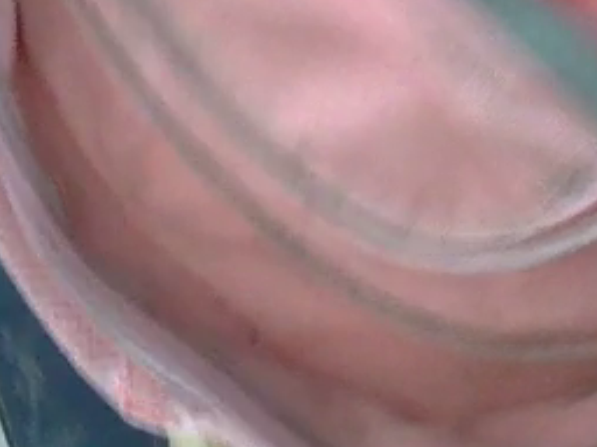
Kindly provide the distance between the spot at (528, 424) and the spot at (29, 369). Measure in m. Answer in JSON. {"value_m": 0.249}
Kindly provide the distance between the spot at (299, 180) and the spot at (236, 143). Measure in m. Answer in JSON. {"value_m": 0.021}
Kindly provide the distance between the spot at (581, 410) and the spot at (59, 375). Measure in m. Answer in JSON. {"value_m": 0.237}
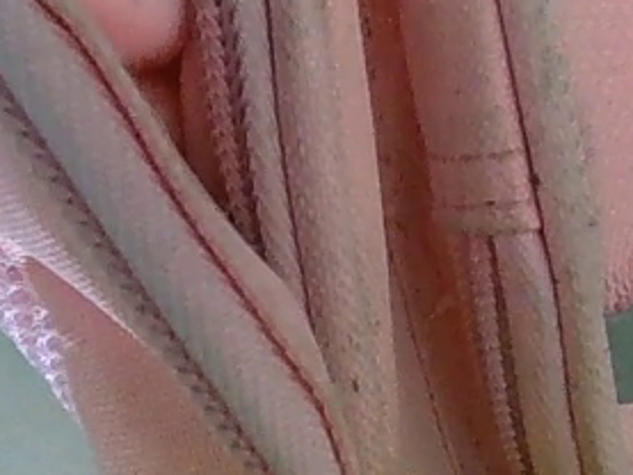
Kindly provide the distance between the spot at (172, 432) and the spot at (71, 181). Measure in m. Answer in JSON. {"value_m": 0.036}
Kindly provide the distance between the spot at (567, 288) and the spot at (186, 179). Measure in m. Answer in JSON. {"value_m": 0.042}
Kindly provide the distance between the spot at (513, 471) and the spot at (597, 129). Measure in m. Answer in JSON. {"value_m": 0.038}
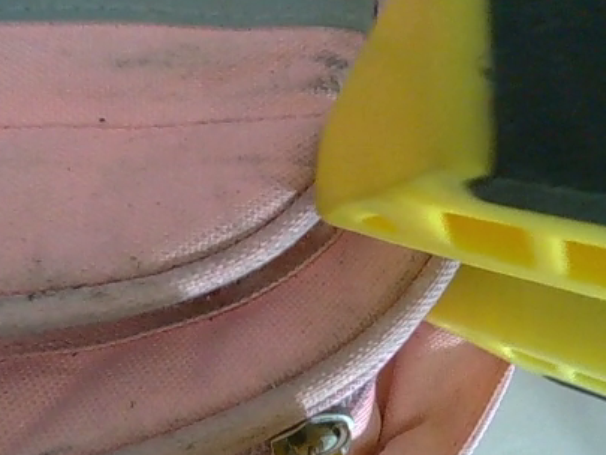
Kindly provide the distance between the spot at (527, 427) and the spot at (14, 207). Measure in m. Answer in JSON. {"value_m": 0.193}
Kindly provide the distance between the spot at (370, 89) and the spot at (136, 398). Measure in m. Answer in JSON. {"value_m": 0.057}
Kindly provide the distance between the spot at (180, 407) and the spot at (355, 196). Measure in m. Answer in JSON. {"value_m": 0.043}
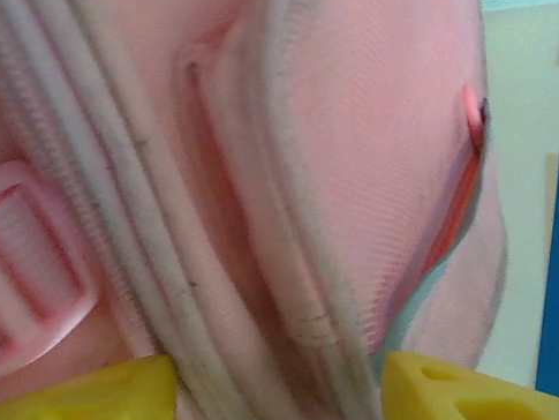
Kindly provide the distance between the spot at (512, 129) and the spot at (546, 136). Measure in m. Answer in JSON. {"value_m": 0.042}
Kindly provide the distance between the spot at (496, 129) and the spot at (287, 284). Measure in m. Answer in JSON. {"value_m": 0.617}
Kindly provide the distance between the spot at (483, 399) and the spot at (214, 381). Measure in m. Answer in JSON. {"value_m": 0.047}
